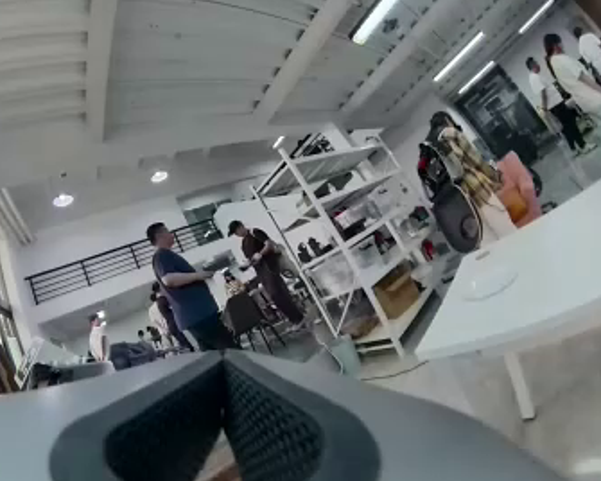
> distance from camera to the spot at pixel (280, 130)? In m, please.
about 3.6m
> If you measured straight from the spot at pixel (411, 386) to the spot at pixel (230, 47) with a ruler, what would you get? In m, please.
about 3.1m
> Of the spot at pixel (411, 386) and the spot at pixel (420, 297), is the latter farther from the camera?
yes
